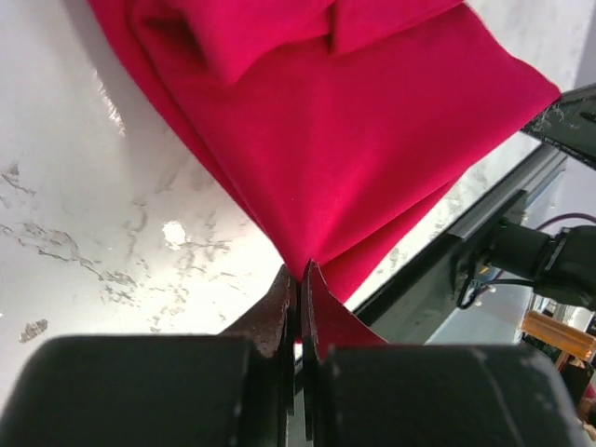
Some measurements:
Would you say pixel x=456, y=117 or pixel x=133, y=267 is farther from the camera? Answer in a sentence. Checking pixel x=456, y=117 against pixel x=133, y=267, the farther from the camera turns out to be pixel x=456, y=117.
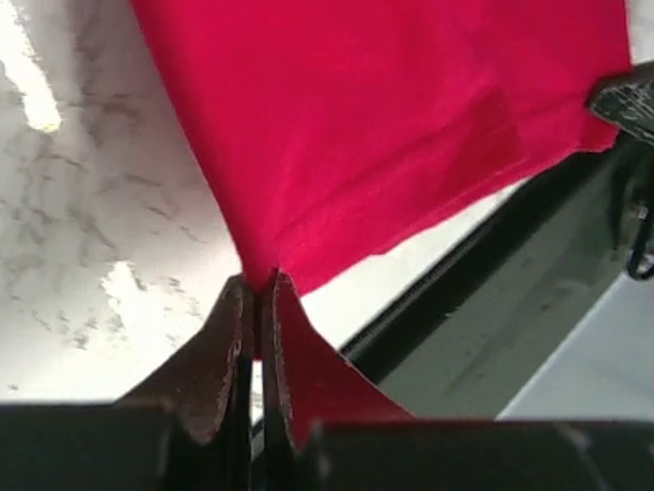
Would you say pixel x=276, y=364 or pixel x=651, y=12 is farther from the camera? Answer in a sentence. Checking pixel x=276, y=364 against pixel x=651, y=12, the farther from the camera turns out to be pixel x=651, y=12.
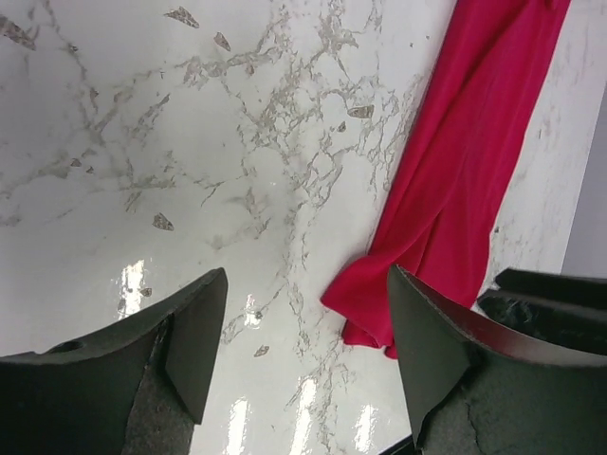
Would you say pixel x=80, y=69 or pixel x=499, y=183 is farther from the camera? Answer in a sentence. Checking pixel x=80, y=69 against pixel x=499, y=183, the farther from the camera turns out to be pixel x=499, y=183.
